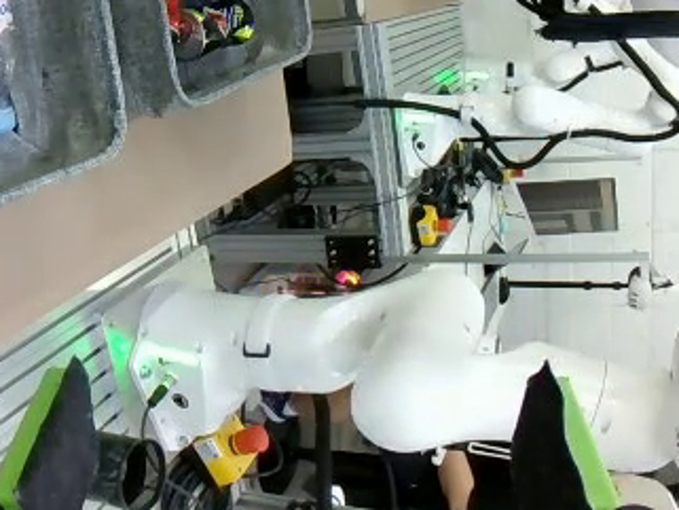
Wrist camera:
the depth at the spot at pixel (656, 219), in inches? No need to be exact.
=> 128 inches
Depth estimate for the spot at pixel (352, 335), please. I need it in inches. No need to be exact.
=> 33 inches
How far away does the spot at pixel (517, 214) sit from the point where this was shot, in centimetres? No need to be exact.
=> 290 centimetres
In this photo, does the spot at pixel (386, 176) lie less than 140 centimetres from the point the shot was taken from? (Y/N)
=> N
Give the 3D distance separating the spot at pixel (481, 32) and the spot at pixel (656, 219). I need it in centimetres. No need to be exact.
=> 114 centimetres
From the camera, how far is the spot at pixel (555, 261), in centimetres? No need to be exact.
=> 294 centimetres
